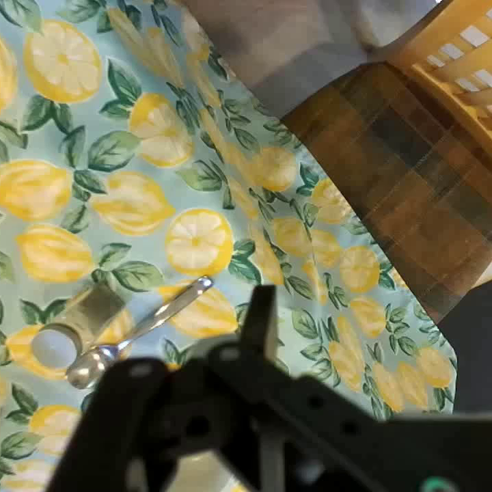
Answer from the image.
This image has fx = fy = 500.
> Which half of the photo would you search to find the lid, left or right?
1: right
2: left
2
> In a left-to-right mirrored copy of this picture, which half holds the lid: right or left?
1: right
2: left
1
